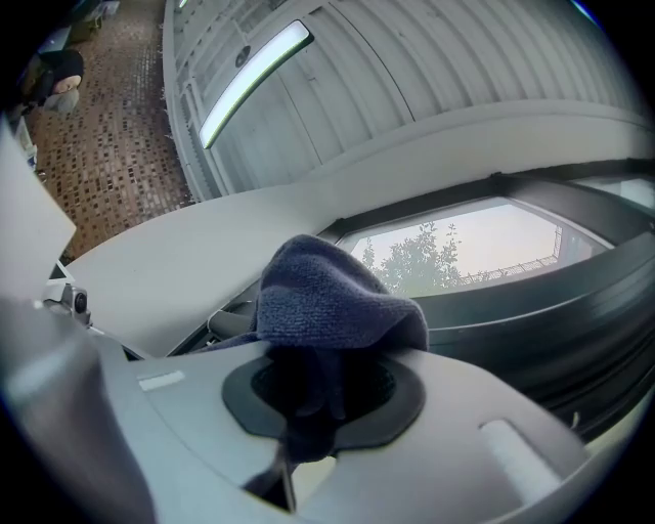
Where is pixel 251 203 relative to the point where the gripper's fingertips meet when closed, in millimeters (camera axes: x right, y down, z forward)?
(-251, -244, 381)

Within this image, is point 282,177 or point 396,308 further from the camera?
point 282,177

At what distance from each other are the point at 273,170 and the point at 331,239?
1023mm

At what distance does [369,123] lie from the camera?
0.85 m

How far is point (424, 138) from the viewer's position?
1.935 ft

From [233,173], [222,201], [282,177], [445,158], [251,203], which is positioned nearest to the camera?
[222,201]

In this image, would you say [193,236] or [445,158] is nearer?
[193,236]

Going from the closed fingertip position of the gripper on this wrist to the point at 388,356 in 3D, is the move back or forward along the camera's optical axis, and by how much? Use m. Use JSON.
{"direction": "back", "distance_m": 0.044}

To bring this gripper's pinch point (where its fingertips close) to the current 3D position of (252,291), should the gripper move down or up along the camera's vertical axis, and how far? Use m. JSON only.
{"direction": "down", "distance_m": 0.038}

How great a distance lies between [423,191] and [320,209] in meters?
0.58

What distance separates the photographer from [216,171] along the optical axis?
1265 millimetres

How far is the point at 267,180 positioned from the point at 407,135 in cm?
126.8

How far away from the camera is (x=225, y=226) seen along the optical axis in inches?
15.83

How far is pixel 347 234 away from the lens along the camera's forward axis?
0.94 meters

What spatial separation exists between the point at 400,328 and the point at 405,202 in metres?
0.89

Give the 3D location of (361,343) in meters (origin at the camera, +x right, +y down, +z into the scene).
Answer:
(0.015, 0.036, 0.061)

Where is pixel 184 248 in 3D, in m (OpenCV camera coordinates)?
(-0.345, -0.025, 0.300)

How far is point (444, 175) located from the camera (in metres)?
0.63

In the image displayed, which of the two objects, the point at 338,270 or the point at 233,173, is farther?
the point at 233,173

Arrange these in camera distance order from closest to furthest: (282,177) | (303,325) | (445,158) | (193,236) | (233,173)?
1. (303,325)
2. (193,236)
3. (445,158)
4. (282,177)
5. (233,173)

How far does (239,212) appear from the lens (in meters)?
0.45

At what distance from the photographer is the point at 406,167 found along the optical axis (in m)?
0.69

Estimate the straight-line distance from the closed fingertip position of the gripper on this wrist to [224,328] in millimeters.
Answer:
212

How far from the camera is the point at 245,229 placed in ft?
1.50

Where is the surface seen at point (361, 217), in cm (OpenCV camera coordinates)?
(21.6, -25.1, 91.7)

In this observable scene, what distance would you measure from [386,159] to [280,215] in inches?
24.81

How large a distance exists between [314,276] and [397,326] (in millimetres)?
48
